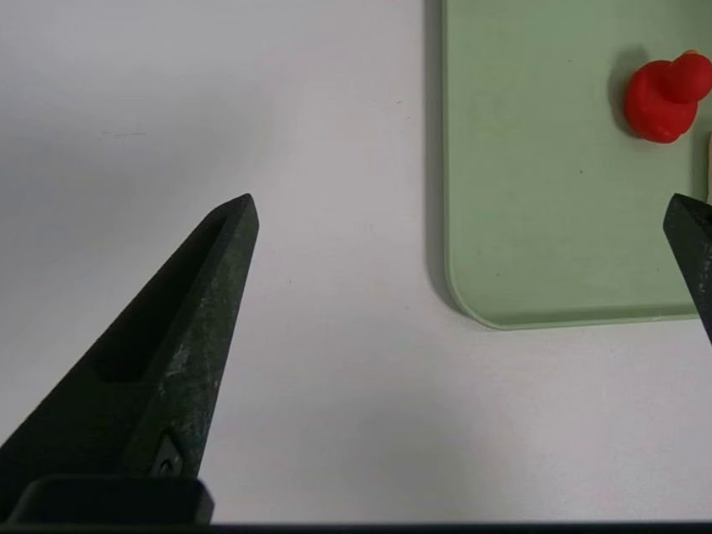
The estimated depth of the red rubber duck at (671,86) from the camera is 30 centimeters.
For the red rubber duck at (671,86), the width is 4 centimeters.
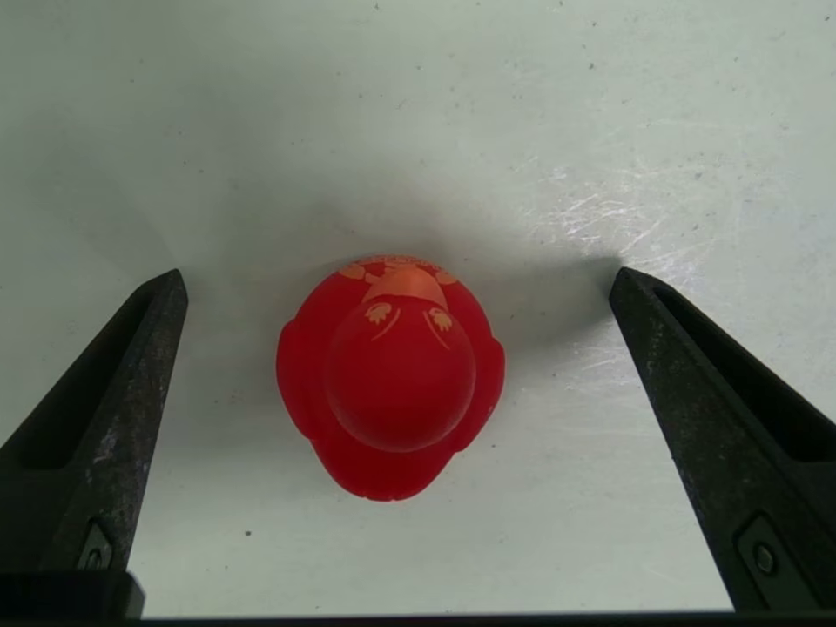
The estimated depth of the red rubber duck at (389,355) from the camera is 9 centimeters.
